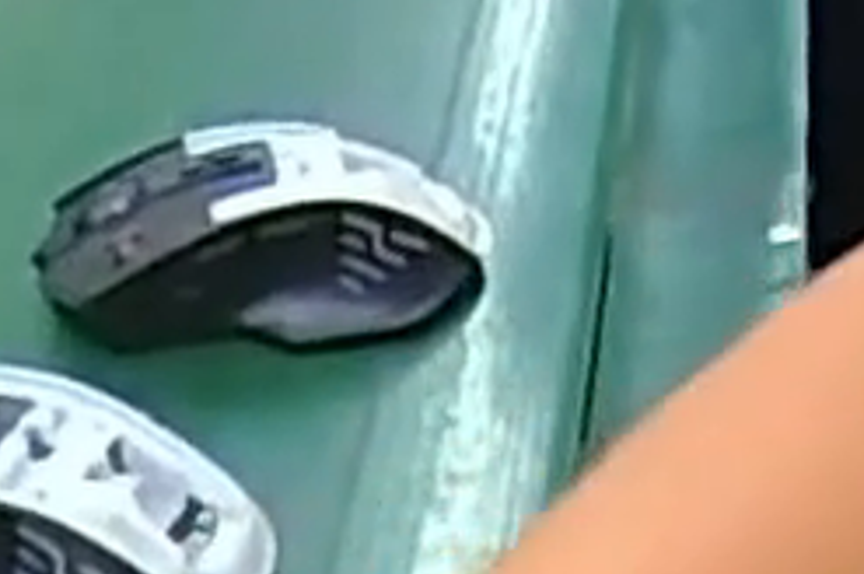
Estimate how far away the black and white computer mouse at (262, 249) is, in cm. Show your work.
Opposite edges: (40, 238), (488, 234)
Physical size ≈ 11.8 cm
Apparent size = √((488 − 40)² + (238 − 234)²) = 448 px
Focal length ≈ 2460 px
Distance from the camera = focal length × physical size ÷ apparent size = 2460 × 11.8 ÷ 448 = 64.8 cm
